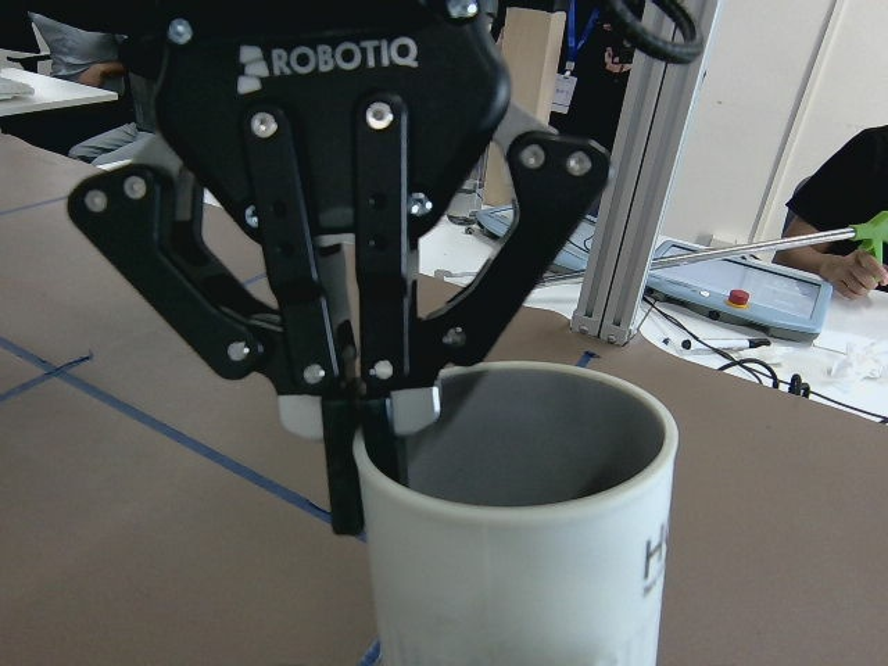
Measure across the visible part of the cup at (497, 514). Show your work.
Actual size ≈ 7.1 cm
Endpoints: (365, 514), (668, 514)
Apparent size = 668 - 365 = 303 px
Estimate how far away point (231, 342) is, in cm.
15.8
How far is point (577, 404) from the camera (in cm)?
19.2
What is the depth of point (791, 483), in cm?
54.4
